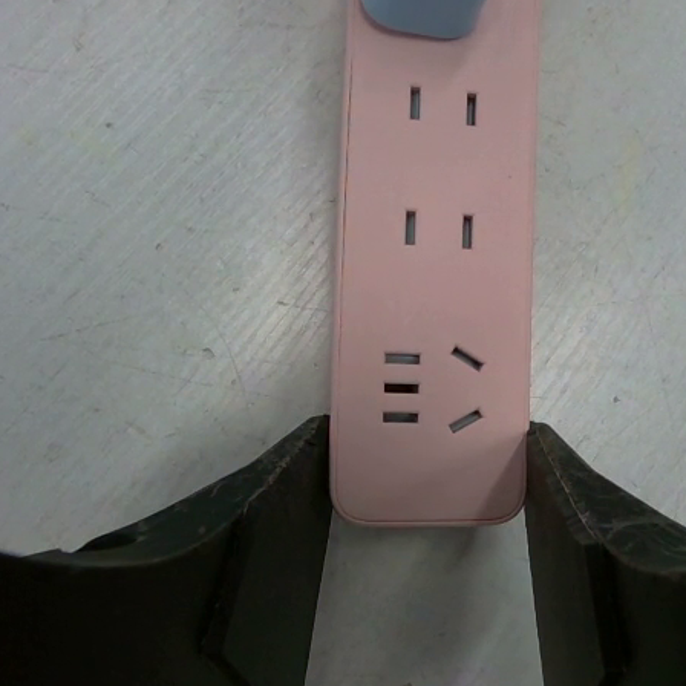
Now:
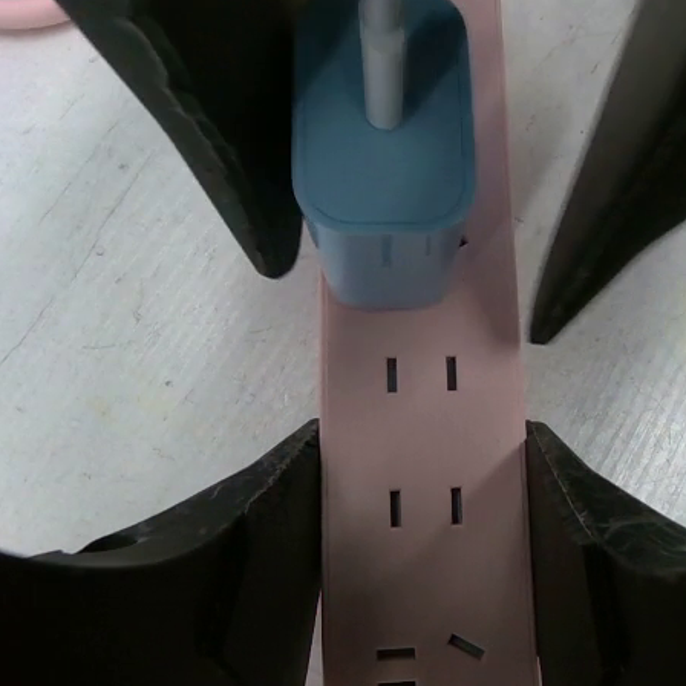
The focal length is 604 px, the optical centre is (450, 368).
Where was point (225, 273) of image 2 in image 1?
[184, 22]
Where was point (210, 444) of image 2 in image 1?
[151, 198]
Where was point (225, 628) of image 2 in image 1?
on the gripper
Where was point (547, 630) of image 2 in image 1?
on the gripper
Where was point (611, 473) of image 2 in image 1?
[541, 293]
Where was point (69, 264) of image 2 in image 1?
out of view
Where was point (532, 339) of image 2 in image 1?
moved
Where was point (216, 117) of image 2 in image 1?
moved
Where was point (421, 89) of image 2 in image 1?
out of view
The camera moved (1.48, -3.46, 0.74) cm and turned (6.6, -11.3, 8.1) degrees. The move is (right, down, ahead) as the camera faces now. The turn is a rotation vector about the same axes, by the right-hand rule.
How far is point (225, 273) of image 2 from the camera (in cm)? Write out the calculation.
Match in image 1: (184, 22)
Lens distortion: small
Without the rotation = (184, 22) rotated by (-6.6, 11.3, -8.1) degrees = (291, 156)
Parallax in y = 156 - 273 = -117 px
Pixels from centre = 156 - 368 = -212 px
Depth = (focal length * move down - pixels from centre * move ahead) / parallax = (604 * (-3.46) - (-212) * 0.74) / (-117) = (-2089.84 - (-156.88)) / (-117) = -1932.96 / (-117) = 16.5 cm
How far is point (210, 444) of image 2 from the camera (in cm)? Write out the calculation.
Match in image 1: (151, 198)
Lens distortion: small
Without the rotation = (151, 198) rotated by (-6.6, 11.3, -8.1) degrees = (278, 312)
Parallax in y = 312 - 444 = -132 px
Pixels from centre = 312 - 368 = -56 px
Depth = (focal length * move down - pixels from centre * move ahead) / parallax = (604 * (-3.46) - (-56) * 0.74) / (-132) = (-2089.84 - (-41.44)) / (-132) = -2048.4 / (-132) = 15.5 cm
